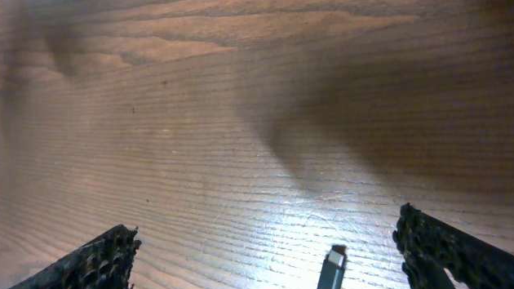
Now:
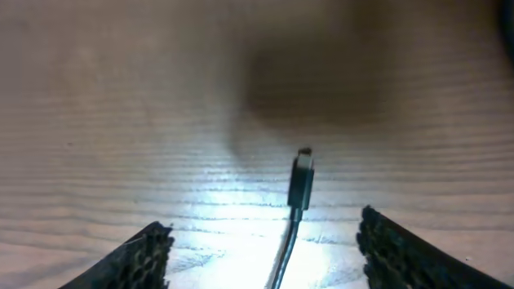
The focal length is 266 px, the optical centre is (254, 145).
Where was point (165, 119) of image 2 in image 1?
[216, 193]
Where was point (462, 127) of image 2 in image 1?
out of view
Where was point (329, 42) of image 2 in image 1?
[367, 142]
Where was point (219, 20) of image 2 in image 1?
[266, 115]
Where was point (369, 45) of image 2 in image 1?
[411, 149]
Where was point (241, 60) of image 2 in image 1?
[282, 150]
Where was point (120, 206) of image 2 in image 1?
[174, 259]
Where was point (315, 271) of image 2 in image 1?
out of view
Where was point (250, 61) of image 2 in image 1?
[290, 153]
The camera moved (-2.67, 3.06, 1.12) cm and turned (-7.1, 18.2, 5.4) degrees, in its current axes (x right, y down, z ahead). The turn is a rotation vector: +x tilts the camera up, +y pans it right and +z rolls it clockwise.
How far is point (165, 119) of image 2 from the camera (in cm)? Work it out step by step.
In image 1: (216, 193)
Lens distortion: small
With the camera's turn undone = (216, 193) rotated by (7.1, -18.2, -5.4) degrees = (128, 170)
Parallax in y = 170 - 119 = 51 px
Pixels from centre = 170 - 145 = 25 px
Depth = (focal length · move down - pixels from centre · move ahead) / parallax = (266 · 3.06 - 25 · 1.12) / 51 = (813.96 - 28) / 51 = 785.96 / 51 = 15.4 cm
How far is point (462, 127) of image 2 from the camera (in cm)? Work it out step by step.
In image 1: out of view, so can't triangulate
Depth ≈ 13.4 cm
